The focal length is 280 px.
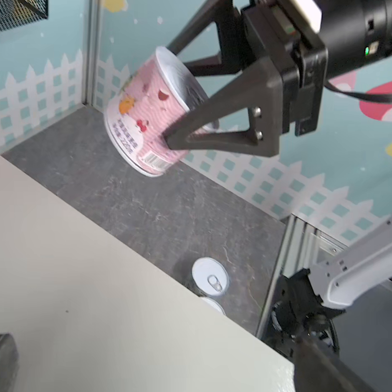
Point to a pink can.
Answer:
(137,125)

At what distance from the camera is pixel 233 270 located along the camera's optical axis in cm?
66.3

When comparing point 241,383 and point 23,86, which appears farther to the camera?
point 23,86

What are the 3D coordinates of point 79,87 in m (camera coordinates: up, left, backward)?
(0.329, 0.379, -0.852)

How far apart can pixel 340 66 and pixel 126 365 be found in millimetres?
221

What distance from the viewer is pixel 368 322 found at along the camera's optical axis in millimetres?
703

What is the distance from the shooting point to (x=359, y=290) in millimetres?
478

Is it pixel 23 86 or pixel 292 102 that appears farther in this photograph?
pixel 23 86

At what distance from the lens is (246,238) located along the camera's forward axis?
741mm

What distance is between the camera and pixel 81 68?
2.687ft

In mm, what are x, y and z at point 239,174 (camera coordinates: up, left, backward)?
(60, -120, -851)

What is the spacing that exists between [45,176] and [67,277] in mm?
555

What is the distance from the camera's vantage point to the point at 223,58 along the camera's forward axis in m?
0.26

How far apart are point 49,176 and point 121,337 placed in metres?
0.59

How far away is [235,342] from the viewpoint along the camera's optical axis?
19.1cm

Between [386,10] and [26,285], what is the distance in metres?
0.27

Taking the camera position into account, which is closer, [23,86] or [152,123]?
[152,123]

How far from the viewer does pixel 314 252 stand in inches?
31.00
